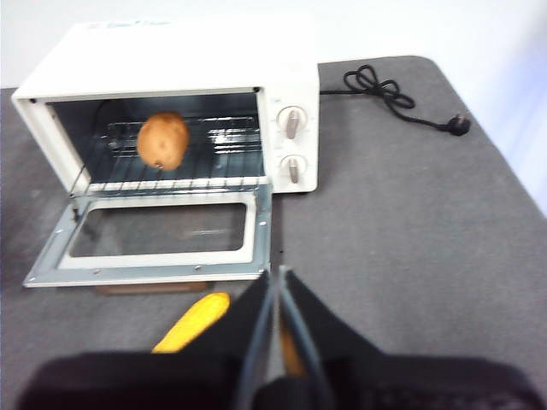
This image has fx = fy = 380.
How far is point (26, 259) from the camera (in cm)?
53.6
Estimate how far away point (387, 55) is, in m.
0.892
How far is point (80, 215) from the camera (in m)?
0.534
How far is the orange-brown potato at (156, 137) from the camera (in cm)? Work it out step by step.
Actual size ≈ 6.1 cm
Edges: (139, 133), (186, 145)
Size in the image = √((186 − 139)² + (145 − 133)²) = 49 px
Depth = focal length × actual size ÷ size in the image = 380 × 6.1 ÷ 49 = 47.3 cm
